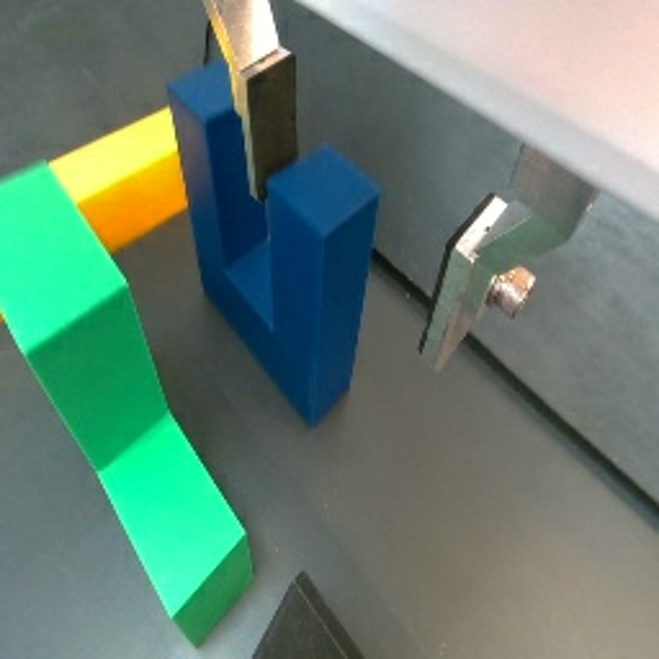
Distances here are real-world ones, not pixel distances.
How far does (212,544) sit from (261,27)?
0.14 meters

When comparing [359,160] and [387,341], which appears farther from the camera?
[359,160]

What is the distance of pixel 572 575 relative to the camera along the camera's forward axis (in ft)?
0.61

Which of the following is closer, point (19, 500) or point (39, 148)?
point (19, 500)

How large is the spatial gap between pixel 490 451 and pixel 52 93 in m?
0.34

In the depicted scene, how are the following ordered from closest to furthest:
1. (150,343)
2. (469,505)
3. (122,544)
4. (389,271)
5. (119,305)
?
1. (119,305)
2. (122,544)
3. (469,505)
4. (150,343)
5. (389,271)

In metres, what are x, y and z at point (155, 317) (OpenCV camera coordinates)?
(-0.100, -0.007, 0.241)

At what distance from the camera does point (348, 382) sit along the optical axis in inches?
8.67

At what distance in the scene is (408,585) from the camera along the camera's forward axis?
0.588 ft

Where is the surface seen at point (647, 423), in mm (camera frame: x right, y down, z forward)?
(163, 34, 199)

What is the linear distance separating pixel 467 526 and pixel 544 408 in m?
0.08

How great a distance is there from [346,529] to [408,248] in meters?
0.14

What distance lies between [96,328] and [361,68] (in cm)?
23.2

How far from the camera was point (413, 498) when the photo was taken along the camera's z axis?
19.9cm

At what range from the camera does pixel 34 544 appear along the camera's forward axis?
0.18m

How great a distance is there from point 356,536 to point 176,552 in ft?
0.28

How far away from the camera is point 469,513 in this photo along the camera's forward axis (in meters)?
0.20

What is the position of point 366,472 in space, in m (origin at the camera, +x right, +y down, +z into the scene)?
(0.023, 0.053, 0.204)

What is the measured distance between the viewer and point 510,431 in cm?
22.1

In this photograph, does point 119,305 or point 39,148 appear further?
point 39,148

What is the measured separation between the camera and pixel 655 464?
19.7 centimetres

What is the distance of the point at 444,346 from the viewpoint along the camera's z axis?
4.90 inches

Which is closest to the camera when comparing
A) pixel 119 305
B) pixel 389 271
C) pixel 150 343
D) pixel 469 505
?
pixel 119 305
